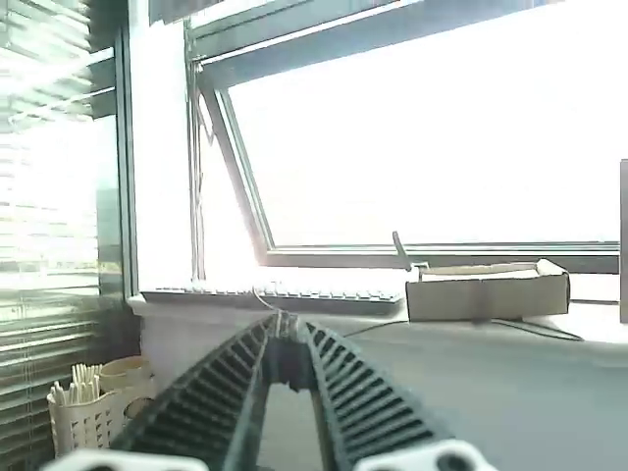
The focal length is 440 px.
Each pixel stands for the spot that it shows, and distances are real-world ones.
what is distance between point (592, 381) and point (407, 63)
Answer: 0.572 m
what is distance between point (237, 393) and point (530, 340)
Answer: 0.487 m
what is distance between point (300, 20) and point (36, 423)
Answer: 0.847 m
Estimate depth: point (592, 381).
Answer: 0.473 m
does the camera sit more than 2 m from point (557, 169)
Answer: No
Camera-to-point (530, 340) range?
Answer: 0.503 m
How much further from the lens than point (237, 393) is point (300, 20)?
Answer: 0.745 m
